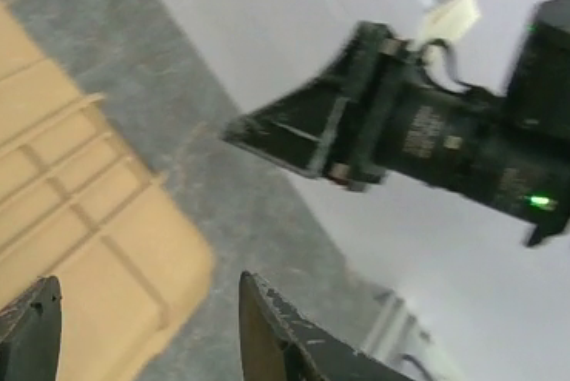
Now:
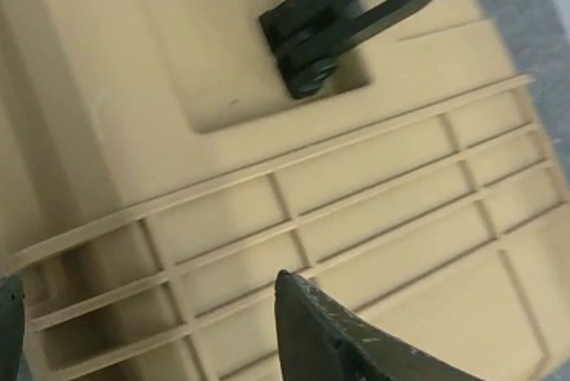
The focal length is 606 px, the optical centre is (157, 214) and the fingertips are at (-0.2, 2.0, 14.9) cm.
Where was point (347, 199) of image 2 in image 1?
out of view
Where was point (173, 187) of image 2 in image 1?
out of view
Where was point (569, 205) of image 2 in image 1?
[153, 185]
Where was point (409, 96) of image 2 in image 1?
out of view
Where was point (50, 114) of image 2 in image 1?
out of view
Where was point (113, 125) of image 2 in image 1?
out of view
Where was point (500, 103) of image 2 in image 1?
[74, 122]
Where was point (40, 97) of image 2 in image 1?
out of view
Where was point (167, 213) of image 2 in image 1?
out of view
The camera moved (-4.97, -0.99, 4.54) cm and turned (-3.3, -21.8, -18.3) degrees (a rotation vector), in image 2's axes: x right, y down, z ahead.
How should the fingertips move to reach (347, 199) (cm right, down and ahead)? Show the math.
Match in image 1: out of view, so can't triangulate
Estimated depth ≈ 20.0 cm
Right of the camera = (x - centre x) × depth / focal length = (347 - 157) × 20.0 / 606 = 6.3 cm
Down from the camera = (y - centre y) × depth / focal length = (199 - 214) × 20.0 / 606 = -0.5 cm
Offset = (right, down, depth) - fingertips = (6.3, -0.5, 20.0) - (-0.2, 2.0, 14.9) = (6.5, -2.5, 5.1) cm
Between the fingers? no
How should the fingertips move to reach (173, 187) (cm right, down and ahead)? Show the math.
Match in image 1: out of view, so can't triangulate
Estimated depth ≈ 17.7 cm
Right of the camera = (x - centre x) × depth / focal length = (173 - 157) × 17.7 / 606 = 0.5 cm
Down from the camera = (y - centre y) × depth / focal length = (187 - 214) × 17.7 / 606 = -0.8 cm
Offset = (right, down, depth) - fingertips = (0.5, -0.8, 17.7) - (-0.2, 2.0, 14.9) = (0.7, -2.8, 2.8) cm
Between the fingers? no
